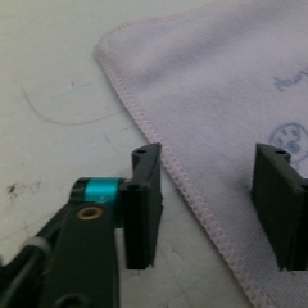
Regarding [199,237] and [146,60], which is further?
[146,60]

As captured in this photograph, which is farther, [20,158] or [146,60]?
[146,60]

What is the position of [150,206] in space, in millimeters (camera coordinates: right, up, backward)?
(-1, -14, -73)

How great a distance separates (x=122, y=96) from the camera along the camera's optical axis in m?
0.14

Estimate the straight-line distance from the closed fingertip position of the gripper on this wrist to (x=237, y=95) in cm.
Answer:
4.7

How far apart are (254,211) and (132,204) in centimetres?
5.6

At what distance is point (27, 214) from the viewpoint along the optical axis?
0.363 feet

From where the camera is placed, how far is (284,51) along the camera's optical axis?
14.5cm

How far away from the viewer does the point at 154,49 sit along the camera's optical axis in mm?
155

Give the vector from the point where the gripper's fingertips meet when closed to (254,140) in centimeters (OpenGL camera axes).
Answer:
(2.2, 1.3, -0.4)

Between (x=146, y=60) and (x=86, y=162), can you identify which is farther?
(x=146, y=60)

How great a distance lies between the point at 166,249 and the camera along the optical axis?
0.327ft

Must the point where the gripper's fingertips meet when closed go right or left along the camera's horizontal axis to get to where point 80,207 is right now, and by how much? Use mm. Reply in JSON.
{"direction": "left", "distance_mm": 39}

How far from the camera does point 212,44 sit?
5.98 inches

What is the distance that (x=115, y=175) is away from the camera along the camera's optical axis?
0.12 m

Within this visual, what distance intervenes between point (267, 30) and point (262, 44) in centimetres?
1.3

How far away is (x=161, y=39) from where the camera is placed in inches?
6.23

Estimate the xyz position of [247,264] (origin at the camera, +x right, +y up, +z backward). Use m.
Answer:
(0.033, -0.039, -0.095)

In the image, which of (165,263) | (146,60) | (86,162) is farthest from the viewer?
(146,60)

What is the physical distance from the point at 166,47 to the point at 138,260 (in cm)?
11.9

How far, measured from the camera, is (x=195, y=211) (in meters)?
0.11

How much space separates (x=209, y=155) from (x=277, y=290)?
0.06m

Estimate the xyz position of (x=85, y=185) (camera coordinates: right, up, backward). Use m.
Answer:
(-0.019, -0.009, -0.082)

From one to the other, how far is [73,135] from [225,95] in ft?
0.24

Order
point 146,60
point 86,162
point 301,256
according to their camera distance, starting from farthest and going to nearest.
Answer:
point 146,60 > point 86,162 > point 301,256

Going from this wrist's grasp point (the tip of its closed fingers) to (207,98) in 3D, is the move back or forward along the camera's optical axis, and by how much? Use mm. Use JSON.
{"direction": "forward", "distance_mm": 23}

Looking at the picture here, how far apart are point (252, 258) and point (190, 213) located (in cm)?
2.7
